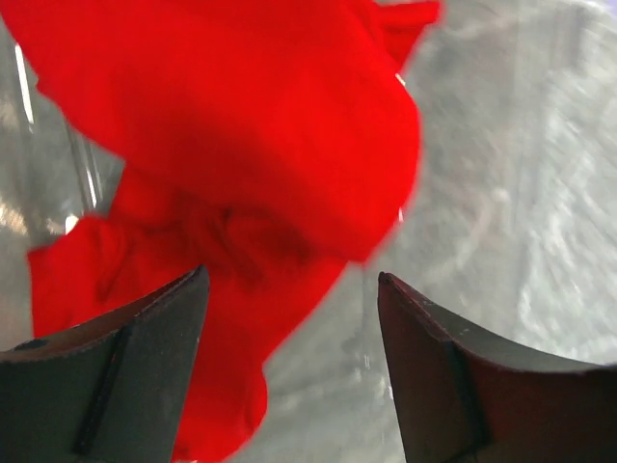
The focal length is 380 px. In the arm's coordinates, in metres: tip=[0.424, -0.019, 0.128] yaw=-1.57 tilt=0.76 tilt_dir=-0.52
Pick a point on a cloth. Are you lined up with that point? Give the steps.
Cloth: at (262, 122)
Spot straight below the gripper: (250, 243)
Error right in the picture ≈ -0.002 m
Error up in the picture ≈ 0.060 m
Picture right, in the arm's axes = (cos(yaw), sin(yaw)) = (cos(-1.57), sin(-1.57)) = (0.001, -1.000)
Picture up, in the arm's axes = (-sin(yaw), cos(yaw)) = (1.000, 0.001)
Move = error right × picture right + error up × picture up = -0.002 × (0.001, -1.000) + 0.060 × (1.000, 0.001) = (0.060, 0.002) m
Goal = tip + move = (0.424, -0.019) + (0.060, 0.002) = (0.484, -0.017) m
Length of the move = √(0.060² + 0.002²) = 0.060 m
Lined up (within 0.02 m)? 0.060 ≥ 0.02, so no
